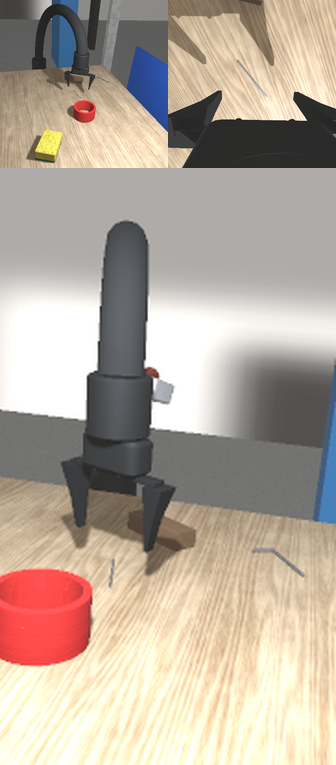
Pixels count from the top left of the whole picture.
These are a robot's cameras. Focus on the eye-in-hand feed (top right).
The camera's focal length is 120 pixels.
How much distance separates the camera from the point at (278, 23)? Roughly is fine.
I'd say 18 cm.
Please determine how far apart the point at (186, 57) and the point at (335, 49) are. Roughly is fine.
About 23 cm.
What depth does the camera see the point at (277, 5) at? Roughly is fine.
Approximately 17 cm.
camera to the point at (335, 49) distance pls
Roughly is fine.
19 cm, roughly.
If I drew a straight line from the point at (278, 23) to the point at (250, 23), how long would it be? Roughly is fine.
It's about 4 cm.
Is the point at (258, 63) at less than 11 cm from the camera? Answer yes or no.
No.
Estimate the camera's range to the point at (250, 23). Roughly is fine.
That's 18 cm.
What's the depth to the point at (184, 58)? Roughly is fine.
Depth: 19 cm.
